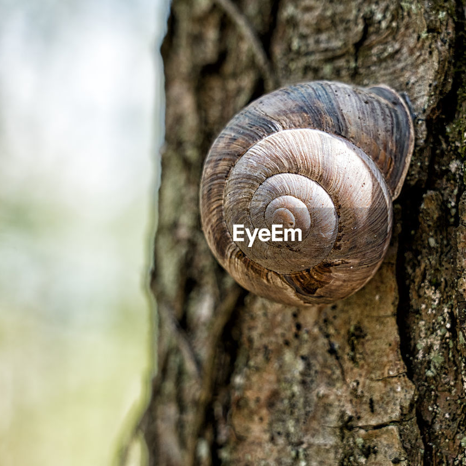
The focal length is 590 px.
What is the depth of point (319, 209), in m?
0.10
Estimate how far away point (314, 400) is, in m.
0.12
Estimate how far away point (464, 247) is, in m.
0.10
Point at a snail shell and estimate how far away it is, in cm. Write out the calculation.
Position in the image: (307, 188)
Endpoints: (248, 289), (370, 87)
Apparent size = sqrt((370 - 248)**2 + (289 - 87)**2) = 236 px
Actual size ~ 3.9 cm
Depth = focal length * actual size / apparent size = 590 * 3.9 / 236 = 9.8 cm
